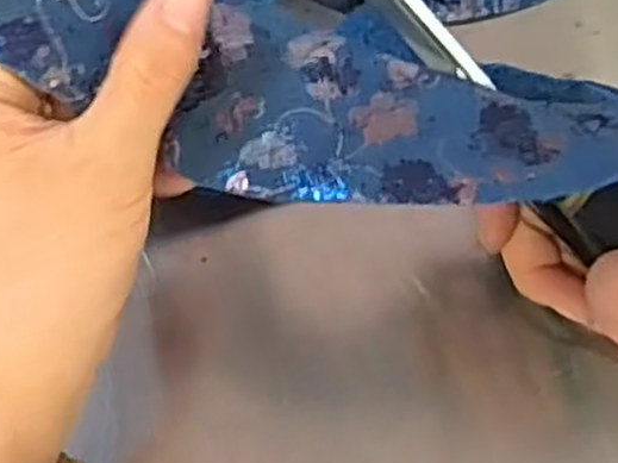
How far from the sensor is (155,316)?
48.7 cm

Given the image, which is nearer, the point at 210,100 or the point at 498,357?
the point at 210,100

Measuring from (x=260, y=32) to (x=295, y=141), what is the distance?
3.4 cm

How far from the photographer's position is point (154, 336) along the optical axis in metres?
0.490

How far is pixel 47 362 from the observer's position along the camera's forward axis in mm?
224

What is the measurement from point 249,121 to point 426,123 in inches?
1.84

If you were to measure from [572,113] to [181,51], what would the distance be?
0.104 metres

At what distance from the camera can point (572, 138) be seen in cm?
22.4

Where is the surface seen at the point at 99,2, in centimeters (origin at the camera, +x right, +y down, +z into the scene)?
(-5.7, -6.2, 23.4)

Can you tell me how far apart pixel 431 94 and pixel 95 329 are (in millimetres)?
107

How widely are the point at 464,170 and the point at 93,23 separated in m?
0.105

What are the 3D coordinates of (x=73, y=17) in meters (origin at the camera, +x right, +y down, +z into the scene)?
(-0.063, -0.058, 0.232)

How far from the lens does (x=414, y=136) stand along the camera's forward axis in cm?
22.6

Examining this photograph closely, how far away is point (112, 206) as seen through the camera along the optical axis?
22.6 centimetres

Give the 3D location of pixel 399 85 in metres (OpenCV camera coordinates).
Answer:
(0.024, -0.039, 0.232)

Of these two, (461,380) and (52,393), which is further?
(461,380)

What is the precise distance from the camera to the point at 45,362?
22.3 cm

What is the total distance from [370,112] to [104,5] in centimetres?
7.8

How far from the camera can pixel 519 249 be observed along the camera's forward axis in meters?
0.291

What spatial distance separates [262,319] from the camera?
1.584 ft
